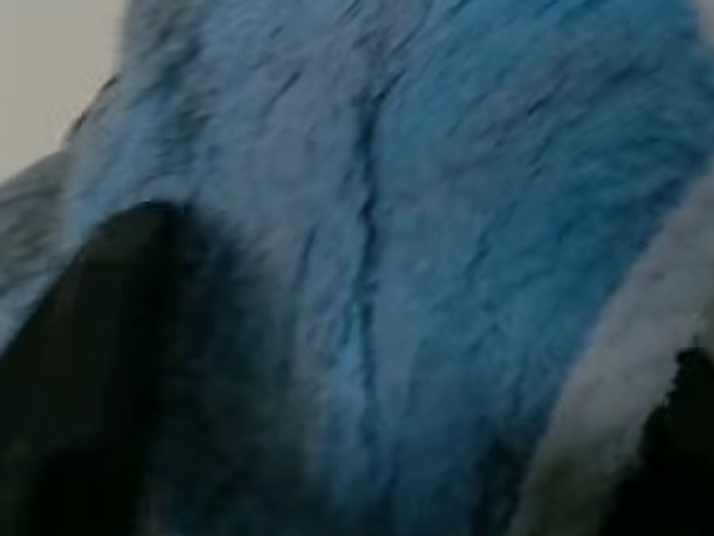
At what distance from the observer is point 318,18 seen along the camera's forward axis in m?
0.108

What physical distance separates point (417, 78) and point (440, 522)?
5.1 centimetres

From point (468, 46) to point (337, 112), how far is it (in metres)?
0.018

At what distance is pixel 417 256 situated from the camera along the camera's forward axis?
0.099 meters

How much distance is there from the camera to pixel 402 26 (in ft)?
0.337

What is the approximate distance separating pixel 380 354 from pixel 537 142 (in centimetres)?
3.0

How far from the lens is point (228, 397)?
10.8cm

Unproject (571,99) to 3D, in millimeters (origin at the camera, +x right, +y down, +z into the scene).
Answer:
(24, -19, 96)

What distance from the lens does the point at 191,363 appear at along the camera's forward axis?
0.109 metres

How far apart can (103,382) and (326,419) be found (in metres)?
0.031

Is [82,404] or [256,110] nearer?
[82,404]

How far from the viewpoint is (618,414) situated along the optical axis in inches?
3.57

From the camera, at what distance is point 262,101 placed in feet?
0.361

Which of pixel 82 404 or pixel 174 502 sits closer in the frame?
pixel 82 404

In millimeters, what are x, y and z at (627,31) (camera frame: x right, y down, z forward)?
(31, -27, 97)

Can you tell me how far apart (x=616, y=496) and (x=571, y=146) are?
37 mm

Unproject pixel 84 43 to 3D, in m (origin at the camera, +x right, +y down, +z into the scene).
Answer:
(-0.062, -0.051, 0.183)

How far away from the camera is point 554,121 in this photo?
0.314ft

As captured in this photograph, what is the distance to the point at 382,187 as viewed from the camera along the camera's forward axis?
0.334 feet

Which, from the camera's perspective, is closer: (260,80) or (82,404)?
(82,404)
